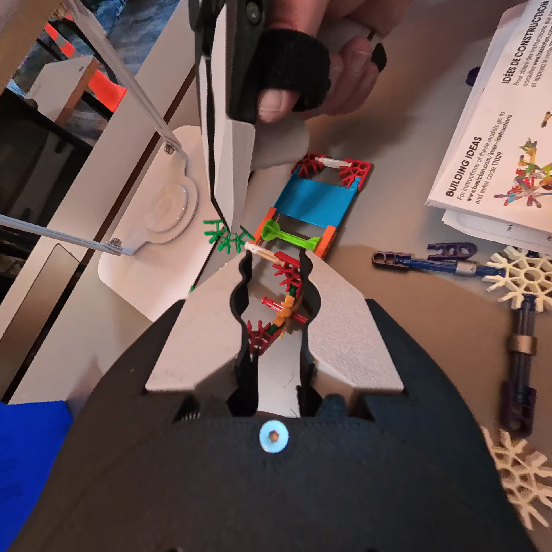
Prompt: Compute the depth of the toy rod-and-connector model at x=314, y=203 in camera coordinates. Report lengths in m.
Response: The toy rod-and-connector model at x=314, y=203 sits about 0.191 m away.

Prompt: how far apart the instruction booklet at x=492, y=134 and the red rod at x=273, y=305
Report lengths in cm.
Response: Roughly 16.4 cm in a straight line.

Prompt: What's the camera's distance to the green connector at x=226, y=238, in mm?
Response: Looks like 160 mm.

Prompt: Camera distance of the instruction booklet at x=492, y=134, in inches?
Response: That's 5.2 in.

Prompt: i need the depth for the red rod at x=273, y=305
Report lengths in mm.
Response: About 165 mm.

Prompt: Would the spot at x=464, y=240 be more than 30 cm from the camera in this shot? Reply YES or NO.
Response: NO

